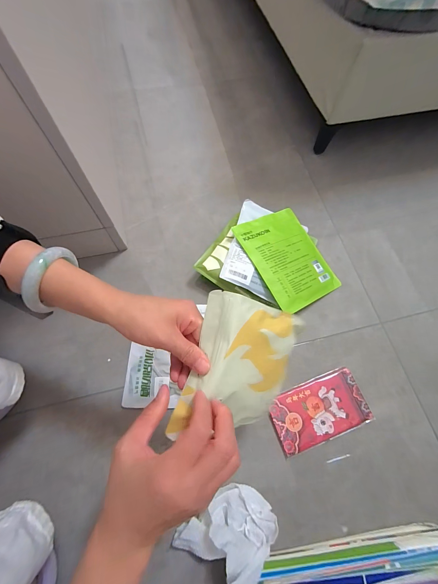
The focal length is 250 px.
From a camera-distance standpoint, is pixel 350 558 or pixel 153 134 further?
pixel 153 134

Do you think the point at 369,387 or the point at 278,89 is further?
the point at 278,89

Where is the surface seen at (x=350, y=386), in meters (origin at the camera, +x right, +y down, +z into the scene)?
(0.240, 0.172, 0.462)

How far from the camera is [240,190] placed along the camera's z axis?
25.02 inches

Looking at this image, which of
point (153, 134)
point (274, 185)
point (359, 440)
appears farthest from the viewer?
point (153, 134)

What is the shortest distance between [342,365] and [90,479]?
0.467 metres

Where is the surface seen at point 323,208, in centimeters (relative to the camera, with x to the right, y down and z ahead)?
(25.6, -20.5, 61.9)

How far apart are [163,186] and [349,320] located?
0.532m

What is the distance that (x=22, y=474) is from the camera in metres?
0.397

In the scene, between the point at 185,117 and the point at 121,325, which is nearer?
the point at 121,325

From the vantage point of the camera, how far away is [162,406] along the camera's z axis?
23.1 centimetres

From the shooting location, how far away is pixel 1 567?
22.3cm

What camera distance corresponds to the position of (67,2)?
33.60 inches

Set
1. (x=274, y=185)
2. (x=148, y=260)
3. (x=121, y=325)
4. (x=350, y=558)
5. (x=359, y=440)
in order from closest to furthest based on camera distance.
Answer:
(x=121, y=325) < (x=350, y=558) < (x=359, y=440) < (x=148, y=260) < (x=274, y=185)

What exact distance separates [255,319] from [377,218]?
52.7 centimetres

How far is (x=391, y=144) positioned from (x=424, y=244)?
1.035 ft

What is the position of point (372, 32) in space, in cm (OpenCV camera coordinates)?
(27.6, -46.6, 45.4)

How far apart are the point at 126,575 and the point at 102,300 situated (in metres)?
0.224

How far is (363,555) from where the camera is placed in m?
0.351

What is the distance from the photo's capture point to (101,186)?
2.014 ft

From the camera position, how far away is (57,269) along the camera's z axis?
0.246m

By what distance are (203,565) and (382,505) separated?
0.294 metres

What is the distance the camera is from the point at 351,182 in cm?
65.5
